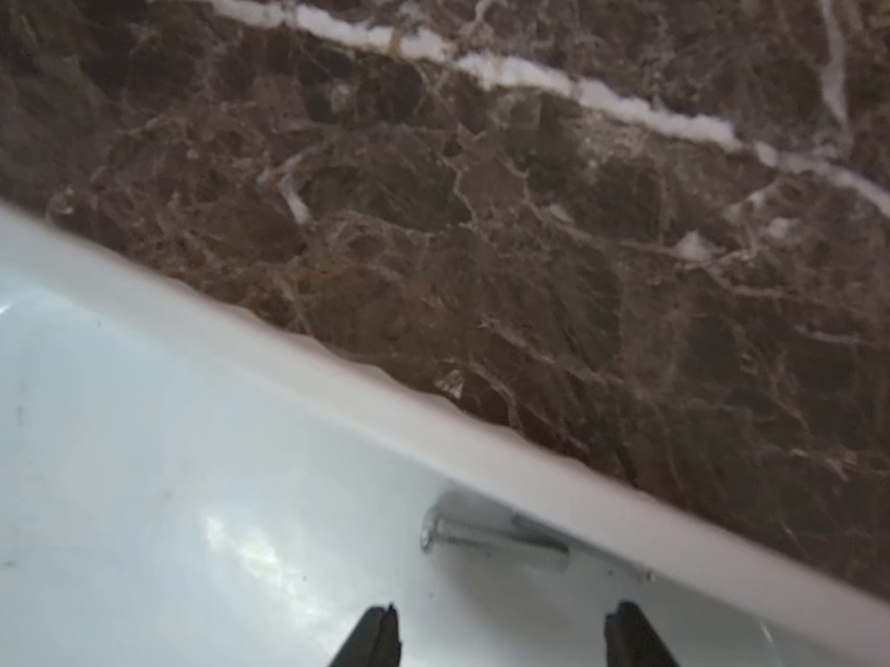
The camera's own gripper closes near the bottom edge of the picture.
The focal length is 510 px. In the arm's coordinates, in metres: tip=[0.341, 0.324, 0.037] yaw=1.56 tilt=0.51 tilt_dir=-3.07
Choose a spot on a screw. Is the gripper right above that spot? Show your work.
Screw: at (490, 541)
Spot straight below the gripper: (500, 589)
Error right in the picture ~ -0.002 m
Error up in the picture ~ 0.010 m
Picture right, in the arm's axes = (cos(yaw), sin(yaw)) = (cos(1.56), sin(1.56)) = (0.011, 1.000)
Picture up, in the arm's axes = (-sin(yaw), cos(yaw)) = (-1.000, 0.011)
Move = error right * picture right + error up * picture up = -0.002 * (0.011, 1.000) + 0.010 * (-1.000, 0.011) = (-0.010, -0.002) m
Goal = tip + move = (0.341, 0.324) + (-0.010, -0.002) = (0.331, 0.322) m
Length of the move = sqrt((-0.010)**2 + (-0.002)**2) = 0.010 m
Lined up (within 0.02 m)? 0.010 < 0.02, so yes
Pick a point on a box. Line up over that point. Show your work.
Box: at (53, 483)
Spot straight below the gripper: (500, 589)
Error right in the picture ~ -0.107 m
Error up in the picture ~ 0.021 m
Picture right, in the arm's axes = (cos(yaw), sin(yaw)) = (cos(1.56), sin(1.56)) = (0.011, 1.000)
Picture up, in the arm's axes = (-sin(yaw), cos(yaw)) = (-1.000, 0.011)
Move = error right * picture right + error up * picture up = -0.107 * (0.011, 1.000) + 0.021 * (-1.000, 0.011) = (-0.022, -0.107) m
Goal = tip + move = (0.341, 0.324) + (-0.022, -0.107) = (0.319, 0.217) m
Length of the move = sqrt((-0.022)**2 + (-0.107)**2) = 0.109 m
Lined up already (within 0.02 m)? 0.109 >= 0.02, so no
